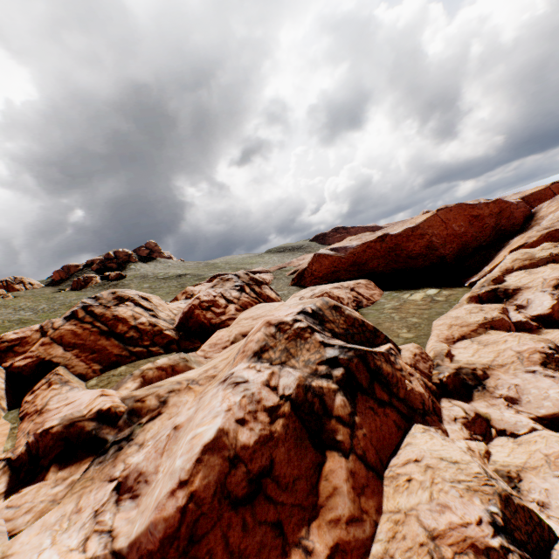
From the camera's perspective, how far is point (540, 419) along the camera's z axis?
12.6 meters

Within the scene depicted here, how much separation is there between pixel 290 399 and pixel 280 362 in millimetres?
2472

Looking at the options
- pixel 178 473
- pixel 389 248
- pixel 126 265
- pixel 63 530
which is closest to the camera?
pixel 178 473

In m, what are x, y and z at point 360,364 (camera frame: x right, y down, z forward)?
(3.54, 3.73, 12.26)

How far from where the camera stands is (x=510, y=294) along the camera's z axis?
23859 mm

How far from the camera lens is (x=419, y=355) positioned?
16.5 m

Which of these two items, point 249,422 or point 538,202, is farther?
point 538,202

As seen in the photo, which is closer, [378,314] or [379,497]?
[379,497]

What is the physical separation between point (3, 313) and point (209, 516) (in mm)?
63007

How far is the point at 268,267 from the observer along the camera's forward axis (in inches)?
2697

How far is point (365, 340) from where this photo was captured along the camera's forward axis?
15.9 meters

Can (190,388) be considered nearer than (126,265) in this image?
Yes

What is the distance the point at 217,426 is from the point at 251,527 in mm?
2771

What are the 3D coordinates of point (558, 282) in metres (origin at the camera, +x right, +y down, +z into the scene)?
(21.86, 0.24, 21.89)

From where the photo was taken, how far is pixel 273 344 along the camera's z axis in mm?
13703

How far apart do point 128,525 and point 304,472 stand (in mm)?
6194

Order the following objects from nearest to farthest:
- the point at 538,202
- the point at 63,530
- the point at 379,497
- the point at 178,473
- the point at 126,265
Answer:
the point at 178,473 → the point at 379,497 → the point at 63,530 → the point at 538,202 → the point at 126,265

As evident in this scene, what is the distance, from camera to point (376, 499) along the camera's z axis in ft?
28.7

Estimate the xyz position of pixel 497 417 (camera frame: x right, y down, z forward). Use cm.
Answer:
(1003, 637, 1286)

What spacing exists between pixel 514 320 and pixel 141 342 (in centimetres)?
3305

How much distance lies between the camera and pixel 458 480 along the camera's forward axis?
26.5ft

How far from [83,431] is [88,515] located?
5524 mm

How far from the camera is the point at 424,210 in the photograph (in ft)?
200
